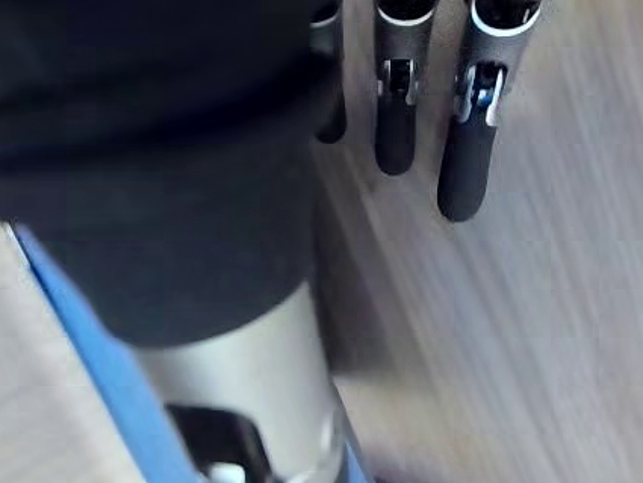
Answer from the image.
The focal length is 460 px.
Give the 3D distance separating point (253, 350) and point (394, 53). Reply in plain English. A string stretched from point (253, 350) to point (394, 53) would measure 0.096 meters.
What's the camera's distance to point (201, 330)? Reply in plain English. The range from the camera to point (201, 330) is 0.064 meters.
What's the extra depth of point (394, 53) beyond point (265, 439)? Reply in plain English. The range offset of point (394, 53) beyond point (265, 439) is 0.051 meters.
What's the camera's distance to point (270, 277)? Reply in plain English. Looking through the camera, point (270, 277) is about 0.064 meters away.
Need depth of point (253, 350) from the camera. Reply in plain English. The distance from the camera to point (253, 350) is 0.068 meters.
